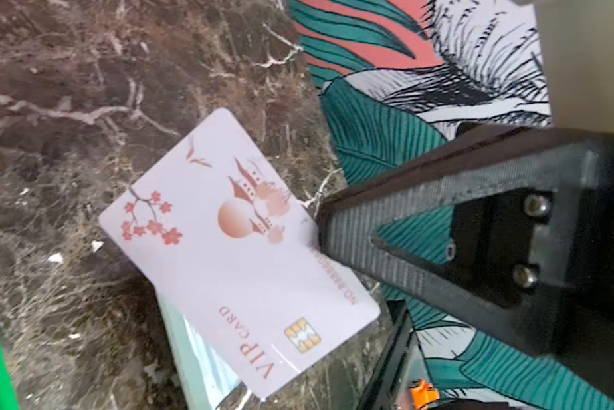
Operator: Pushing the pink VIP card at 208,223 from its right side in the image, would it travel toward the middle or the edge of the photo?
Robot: the edge
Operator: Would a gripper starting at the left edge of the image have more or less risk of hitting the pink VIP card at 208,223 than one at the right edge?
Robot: more
